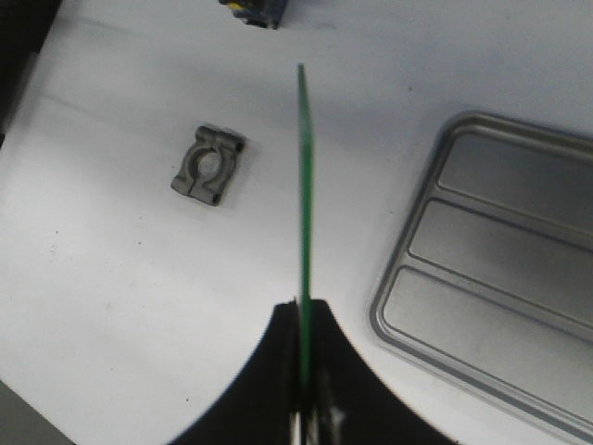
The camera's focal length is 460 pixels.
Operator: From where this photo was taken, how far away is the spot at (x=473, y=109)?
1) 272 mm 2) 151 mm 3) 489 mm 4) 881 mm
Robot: 1
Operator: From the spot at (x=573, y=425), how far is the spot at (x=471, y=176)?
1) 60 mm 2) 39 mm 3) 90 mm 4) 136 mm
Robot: 4
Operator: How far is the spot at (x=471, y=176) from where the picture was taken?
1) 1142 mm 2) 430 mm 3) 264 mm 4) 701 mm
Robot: 3
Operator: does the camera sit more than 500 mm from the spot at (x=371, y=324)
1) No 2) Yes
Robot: 1
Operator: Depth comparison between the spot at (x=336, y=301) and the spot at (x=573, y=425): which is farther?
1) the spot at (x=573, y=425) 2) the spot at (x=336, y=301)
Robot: 2
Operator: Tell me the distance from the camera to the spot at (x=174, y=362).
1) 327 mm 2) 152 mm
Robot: 1
